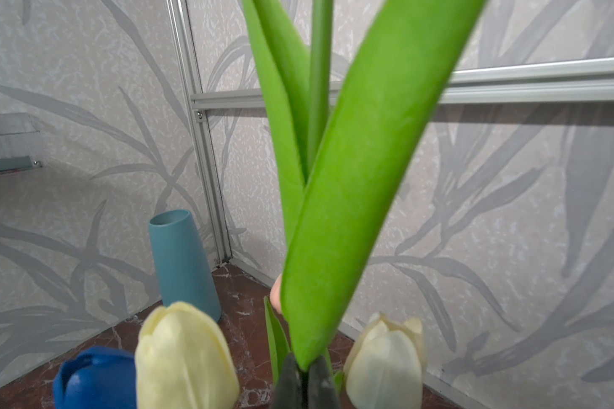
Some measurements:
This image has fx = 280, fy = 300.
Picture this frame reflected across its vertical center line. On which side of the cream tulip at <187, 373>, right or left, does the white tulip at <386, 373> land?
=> left
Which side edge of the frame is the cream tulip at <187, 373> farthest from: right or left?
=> right
